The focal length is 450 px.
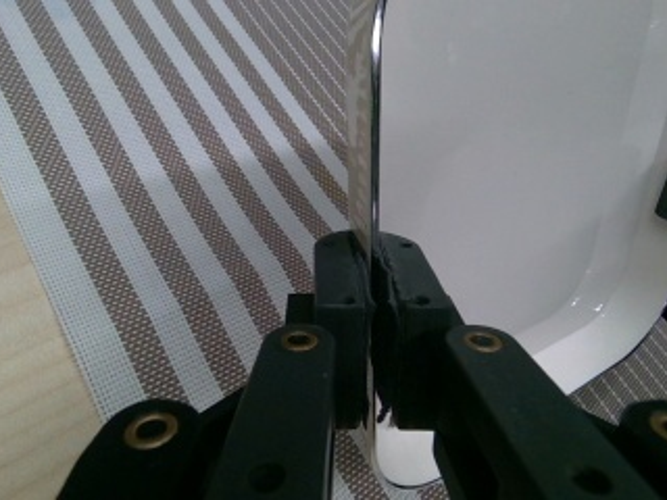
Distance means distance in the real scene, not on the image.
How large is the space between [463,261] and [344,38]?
222mm

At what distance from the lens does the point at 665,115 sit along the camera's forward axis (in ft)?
0.558

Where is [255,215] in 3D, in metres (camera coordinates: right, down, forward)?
(-0.035, -0.015, 0.201)

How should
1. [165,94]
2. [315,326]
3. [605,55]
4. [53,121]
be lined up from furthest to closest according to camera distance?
[165,94] → [53,121] → [605,55] → [315,326]

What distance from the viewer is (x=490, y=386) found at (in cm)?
6.1

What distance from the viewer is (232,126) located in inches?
8.90

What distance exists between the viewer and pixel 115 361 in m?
0.148

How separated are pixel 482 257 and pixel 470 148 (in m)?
0.043

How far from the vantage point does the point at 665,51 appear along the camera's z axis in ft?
0.534

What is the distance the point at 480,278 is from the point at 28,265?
159mm

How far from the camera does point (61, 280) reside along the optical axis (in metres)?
0.154

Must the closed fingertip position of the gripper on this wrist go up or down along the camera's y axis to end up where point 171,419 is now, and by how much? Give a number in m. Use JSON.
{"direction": "down", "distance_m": 0.016}

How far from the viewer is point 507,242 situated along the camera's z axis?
0.168 meters

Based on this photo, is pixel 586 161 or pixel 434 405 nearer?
pixel 434 405

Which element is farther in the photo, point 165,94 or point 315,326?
point 165,94

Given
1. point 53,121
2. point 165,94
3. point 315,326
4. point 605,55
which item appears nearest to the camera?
point 315,326

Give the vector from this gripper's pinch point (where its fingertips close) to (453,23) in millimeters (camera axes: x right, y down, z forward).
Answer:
(22, -63, 1)

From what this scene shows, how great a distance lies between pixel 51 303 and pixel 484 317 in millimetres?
154

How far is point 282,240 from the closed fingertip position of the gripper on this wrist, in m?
0.093

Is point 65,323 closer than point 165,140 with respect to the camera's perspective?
Yes

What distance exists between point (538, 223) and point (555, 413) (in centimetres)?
13.1

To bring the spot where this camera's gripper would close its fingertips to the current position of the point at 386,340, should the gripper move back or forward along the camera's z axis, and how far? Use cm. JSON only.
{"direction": "back", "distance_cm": 3.0}

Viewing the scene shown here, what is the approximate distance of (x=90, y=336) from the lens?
0.486 feet

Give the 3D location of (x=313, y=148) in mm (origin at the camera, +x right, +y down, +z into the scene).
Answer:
(-11, -54, 241)

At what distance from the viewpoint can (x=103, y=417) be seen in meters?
0.138

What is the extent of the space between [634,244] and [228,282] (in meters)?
0.168

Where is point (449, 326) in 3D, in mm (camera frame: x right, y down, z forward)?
(20, 13, 78)
